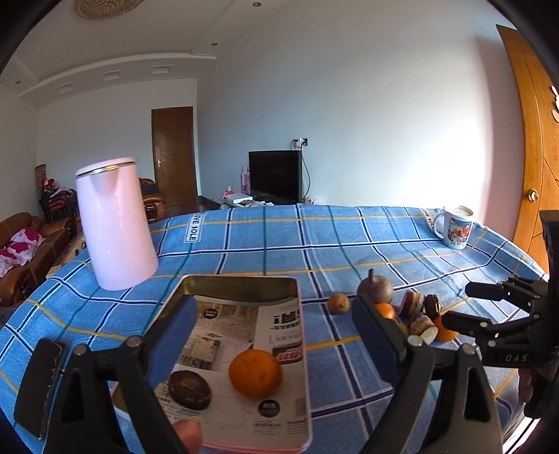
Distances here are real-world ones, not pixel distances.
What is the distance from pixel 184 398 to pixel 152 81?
4.801 m

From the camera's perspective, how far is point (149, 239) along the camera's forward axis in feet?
1.170

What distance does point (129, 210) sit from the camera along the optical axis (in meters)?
0.292

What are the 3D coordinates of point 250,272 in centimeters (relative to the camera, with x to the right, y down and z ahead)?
(-3.9, 5.7, 35.4)

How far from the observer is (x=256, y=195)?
222.6 cm

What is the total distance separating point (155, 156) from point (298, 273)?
169.06 inches

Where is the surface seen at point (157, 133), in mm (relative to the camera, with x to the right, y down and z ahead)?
(-2280, -2065, 3377)

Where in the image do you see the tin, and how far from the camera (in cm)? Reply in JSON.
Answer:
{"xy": [244, 282], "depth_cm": 26.6}

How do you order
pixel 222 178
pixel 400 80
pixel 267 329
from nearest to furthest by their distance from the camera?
pixel 267 329, pixel 400 80, pixel 222 178

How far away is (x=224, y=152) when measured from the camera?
3025 millimetres

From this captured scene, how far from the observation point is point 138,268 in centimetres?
31.8

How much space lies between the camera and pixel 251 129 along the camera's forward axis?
2.315m

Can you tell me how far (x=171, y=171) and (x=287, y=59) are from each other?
321.8 centimetres

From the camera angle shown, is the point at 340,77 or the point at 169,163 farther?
the point at 169,163

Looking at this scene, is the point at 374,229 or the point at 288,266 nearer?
the point at 288,266

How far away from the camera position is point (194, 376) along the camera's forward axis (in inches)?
5.93

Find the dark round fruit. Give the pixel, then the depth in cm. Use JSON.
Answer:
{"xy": [189, 389], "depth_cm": 13.4}

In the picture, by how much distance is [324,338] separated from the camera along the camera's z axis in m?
0.220

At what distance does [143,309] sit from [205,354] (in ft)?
0.426
